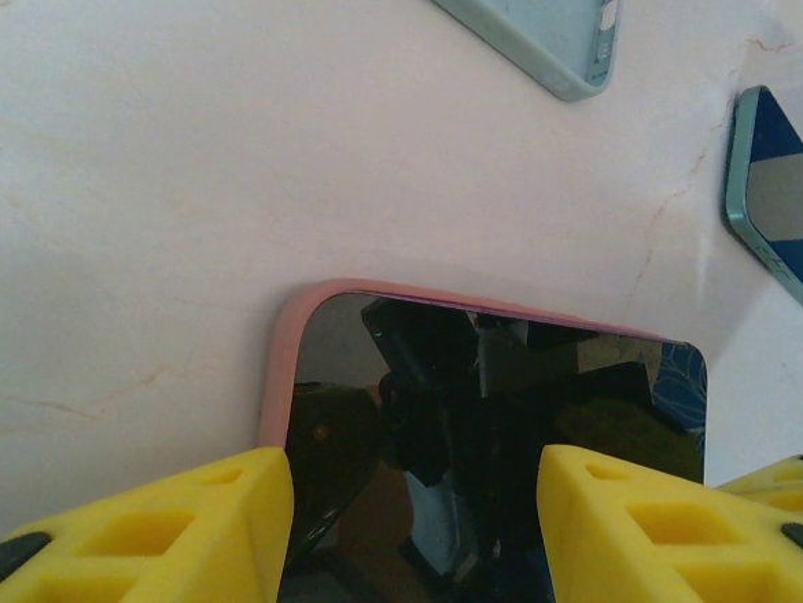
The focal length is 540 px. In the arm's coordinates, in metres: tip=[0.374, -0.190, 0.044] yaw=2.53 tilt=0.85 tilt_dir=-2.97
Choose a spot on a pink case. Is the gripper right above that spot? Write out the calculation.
Pink case: at (277, 383)
Going straight down, the gripper lands at: (376, 462)
Offset right in the image ≈ -0.018 m
Offset up in the image ≈ 0.015 m
Image right, in the arm's axes = (cos(yaw), sin(yaw)) = (cos(2.53), sin(2.53)) = (-0.819, 0.574)
Image up, in the arm's axes = (-sin(yaw), cos(yaw)) = (-0.574, -0.819)
Move = offset right × image right + offset up × image up = -0.018 × (-0.819, 0.574) + 0.015 × (-0.574, -0.819) = (0.006, -0.023) m
Target = tip + move = (0.374, -0.190) + (0.006, -0.023) = (0.380, -0.213) m
Length of the move = √(0.006² + (-0.023)²) = 0.024 m
Lined up (within 0.02 m)? 0.024 ≥ 0.02, so no
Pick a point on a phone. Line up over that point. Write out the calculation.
Phone: at (514, 425)
Going straight down, the gripper lands at: (376, 462)
Offset right in the image ≈ 0.036 m
Offset up in the image ≈ 0.003 m
Image right, in the arm's axes = (cos(yaw), sin(yaw)) = (cos(2.53), sin(2.53)) = (-0.819, 0.574)
Image up, in the arm's axes = (-sin(yaw), cos(yaw)) = (-0.574, -0.819)
Move = offset right × image right + offset up × image up = 0.036 × (-0.819, 0.574) + 0.003 × (-0.574, -0.819) = (-0.031, 0.018) m
Target = tip + move = (0.374, -0.190) + (-0.031, 0.018) = (0.343, -0.172) m
Length of the move = √((-0.031)² + 0.018²) = 0.036 m
Already lined up (within 0.02 m)? 0.036 ≥ 0.02, so no
